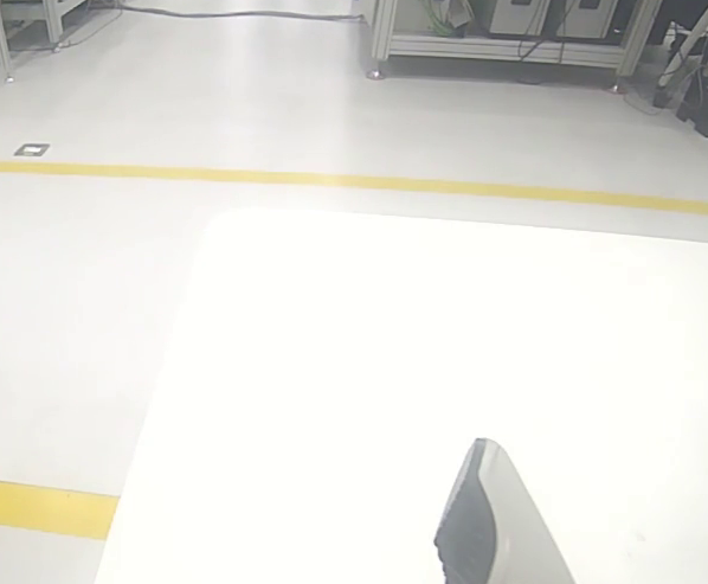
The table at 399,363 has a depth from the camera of 44 centimetres.
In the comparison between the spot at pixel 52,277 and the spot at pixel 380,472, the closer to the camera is the spot at pixel 380,472.
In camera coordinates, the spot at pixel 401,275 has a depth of 53 centimetres.
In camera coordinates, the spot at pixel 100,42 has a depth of 352 centimetres.
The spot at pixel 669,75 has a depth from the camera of 322 centimetres.
